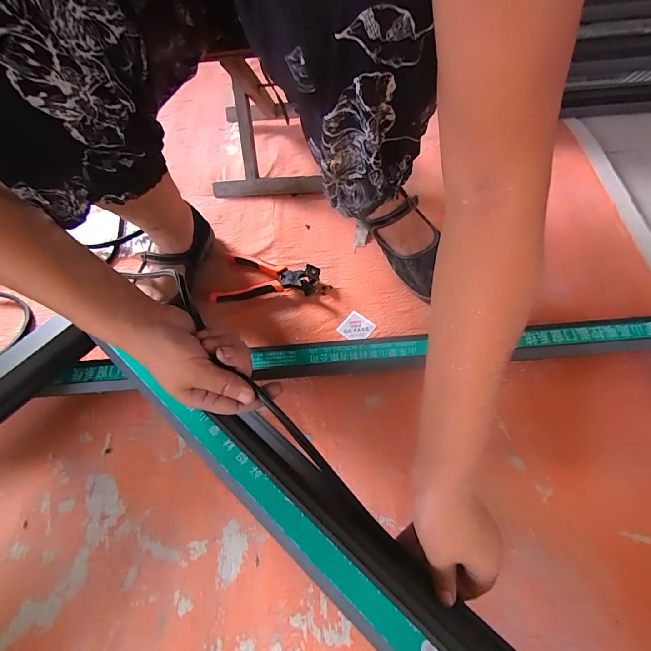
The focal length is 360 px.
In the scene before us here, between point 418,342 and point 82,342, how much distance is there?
0.421 metres

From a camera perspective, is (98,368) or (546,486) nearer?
(546,486)

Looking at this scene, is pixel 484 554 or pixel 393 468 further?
pixel 393 468

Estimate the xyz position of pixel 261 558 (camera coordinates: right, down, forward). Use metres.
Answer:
(-0.070, 0.257, 0.399)

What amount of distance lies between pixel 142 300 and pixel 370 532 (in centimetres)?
29.3

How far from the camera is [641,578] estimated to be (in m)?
0.364

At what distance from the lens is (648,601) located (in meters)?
0.357

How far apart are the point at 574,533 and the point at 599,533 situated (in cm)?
2.4

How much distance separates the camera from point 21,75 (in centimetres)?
21.1

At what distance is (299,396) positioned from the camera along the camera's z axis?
0.484 m

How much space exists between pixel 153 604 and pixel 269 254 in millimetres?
487

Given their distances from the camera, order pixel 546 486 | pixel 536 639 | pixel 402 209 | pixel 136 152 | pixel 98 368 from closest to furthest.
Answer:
pixel 136 152 → pixel 536 639 → pixel 546 486 → pixel 98 368 → pixel 402 209

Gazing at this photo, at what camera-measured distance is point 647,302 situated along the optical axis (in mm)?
539

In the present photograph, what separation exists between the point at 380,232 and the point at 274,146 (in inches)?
14.06

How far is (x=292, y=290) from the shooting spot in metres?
0.576

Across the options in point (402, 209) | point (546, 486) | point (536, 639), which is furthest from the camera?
point (402, 209)

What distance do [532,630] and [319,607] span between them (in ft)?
0.700

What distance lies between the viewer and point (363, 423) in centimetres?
46.0

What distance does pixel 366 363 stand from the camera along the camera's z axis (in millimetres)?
507

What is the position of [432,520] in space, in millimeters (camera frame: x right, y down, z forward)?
(84, 154, 286)

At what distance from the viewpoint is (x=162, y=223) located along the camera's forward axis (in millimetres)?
465

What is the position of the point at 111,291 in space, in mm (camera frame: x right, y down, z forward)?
(-189, -30, 320)

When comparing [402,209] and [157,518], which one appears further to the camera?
[402,209]
